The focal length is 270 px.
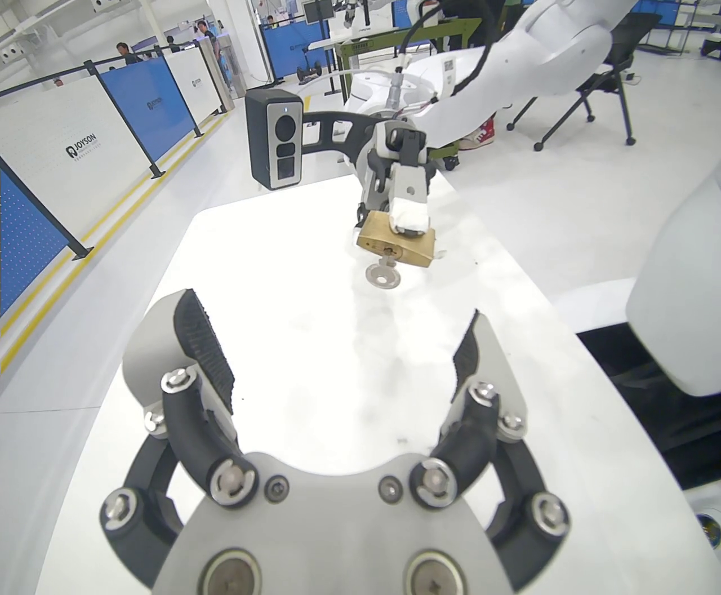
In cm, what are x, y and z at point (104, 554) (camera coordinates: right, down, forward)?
(-22.5, 24.1, 22.3)

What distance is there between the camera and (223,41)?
4.109 meters

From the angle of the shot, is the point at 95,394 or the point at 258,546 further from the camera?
the point at 95,394

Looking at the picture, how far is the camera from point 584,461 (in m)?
0.211

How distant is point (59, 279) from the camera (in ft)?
5.649

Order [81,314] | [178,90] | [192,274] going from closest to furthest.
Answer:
[192,274]
[81,314]
[178,90]

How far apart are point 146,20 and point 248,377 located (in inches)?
243.22

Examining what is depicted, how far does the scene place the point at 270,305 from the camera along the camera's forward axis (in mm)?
405

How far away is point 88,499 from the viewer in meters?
0.260

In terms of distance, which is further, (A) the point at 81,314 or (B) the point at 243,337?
(A) the point at 81,314

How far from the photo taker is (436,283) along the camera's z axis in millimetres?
376

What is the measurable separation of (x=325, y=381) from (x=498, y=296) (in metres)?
0.244

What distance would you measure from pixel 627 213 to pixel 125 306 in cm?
274.7

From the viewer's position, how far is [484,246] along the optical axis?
0.407 m

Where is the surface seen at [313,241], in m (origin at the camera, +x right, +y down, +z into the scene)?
(-0.051, -0.108, 0.496)

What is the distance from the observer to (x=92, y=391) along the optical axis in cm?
109.9

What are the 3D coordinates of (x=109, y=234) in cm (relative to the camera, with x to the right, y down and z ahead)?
(-186.1, -53.3, 207.3)

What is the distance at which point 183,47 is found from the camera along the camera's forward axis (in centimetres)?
346.7

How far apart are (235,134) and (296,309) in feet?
13.339

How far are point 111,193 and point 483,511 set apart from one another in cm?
318.3

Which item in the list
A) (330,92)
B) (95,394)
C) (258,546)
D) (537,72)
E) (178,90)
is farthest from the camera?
(330,92)

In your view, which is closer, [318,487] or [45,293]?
[318,487]

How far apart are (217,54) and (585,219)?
18.068ft
